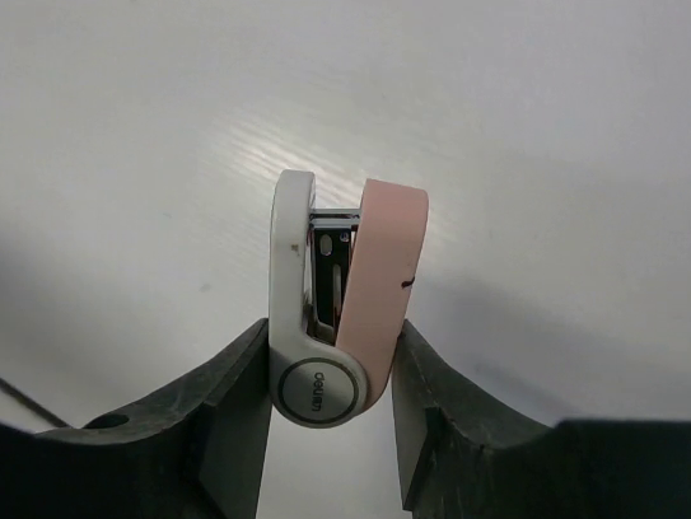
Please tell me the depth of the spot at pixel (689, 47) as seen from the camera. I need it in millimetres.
219
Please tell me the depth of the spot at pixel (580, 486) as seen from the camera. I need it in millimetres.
31
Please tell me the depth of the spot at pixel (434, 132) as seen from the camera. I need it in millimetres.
245
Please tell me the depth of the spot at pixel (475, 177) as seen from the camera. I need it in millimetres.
238
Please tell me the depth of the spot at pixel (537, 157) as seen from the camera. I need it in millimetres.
232
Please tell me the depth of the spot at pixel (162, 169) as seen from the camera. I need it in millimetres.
282
